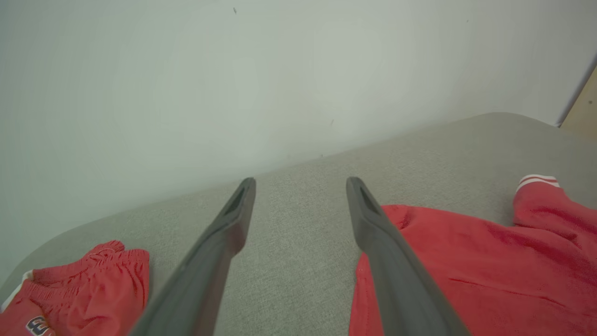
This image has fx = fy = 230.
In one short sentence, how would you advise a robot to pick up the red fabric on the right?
Pinch a raised fold of the fabric gently between the fingers and lift it slowly.

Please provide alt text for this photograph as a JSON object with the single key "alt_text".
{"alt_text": "Two dark gripper fingers extend over a grey surface, with red fabric items lying to the left and right and a pale wall behind."}

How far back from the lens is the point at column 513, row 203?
Approx. 26.6 centimetres.

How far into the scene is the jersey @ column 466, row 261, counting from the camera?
Approx. 20.1 centimetres.

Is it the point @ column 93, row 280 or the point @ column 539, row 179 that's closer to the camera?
The point @ column 93, row 280.

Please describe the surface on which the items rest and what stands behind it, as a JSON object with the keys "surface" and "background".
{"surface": "a plain grey surface", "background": "a pale, plain wall"}

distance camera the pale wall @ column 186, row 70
Approx. 39.2 centimetres.

